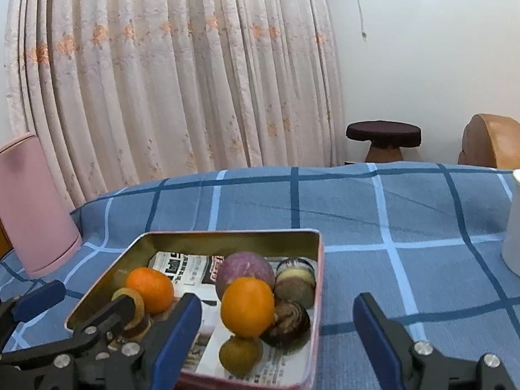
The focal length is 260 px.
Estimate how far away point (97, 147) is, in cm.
83.7
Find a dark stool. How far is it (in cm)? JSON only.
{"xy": [387, 137], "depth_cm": 168.0}
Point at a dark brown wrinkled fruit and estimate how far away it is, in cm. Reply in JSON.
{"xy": [291, 329], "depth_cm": 17.2}
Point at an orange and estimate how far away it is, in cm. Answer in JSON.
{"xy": [246, 311], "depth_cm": 15.4}
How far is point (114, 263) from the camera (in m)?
0.220
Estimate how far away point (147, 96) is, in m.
0.972
